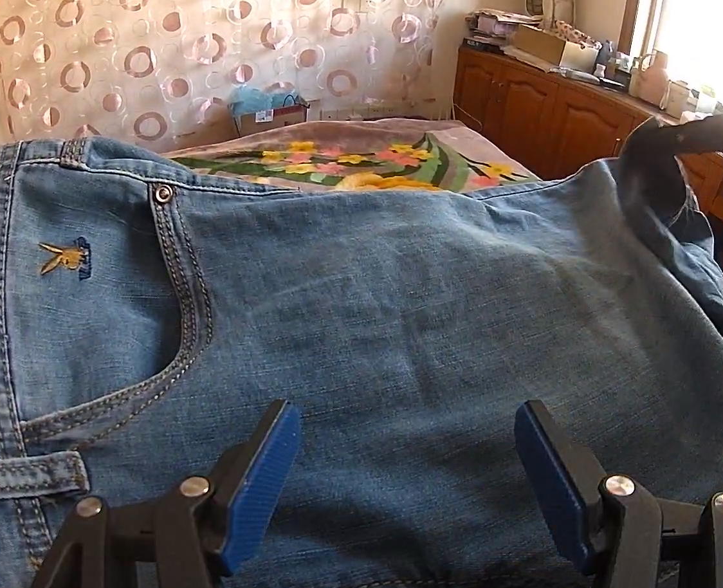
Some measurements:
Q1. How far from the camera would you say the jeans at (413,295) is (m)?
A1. 0.166 m.

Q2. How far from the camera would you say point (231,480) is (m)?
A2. 0.076 m.

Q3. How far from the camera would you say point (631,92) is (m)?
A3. 1.194 m.

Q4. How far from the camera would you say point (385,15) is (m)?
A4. 1.533 m.

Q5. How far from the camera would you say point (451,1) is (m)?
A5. 1.567 m.

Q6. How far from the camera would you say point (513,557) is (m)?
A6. 0.097 m.

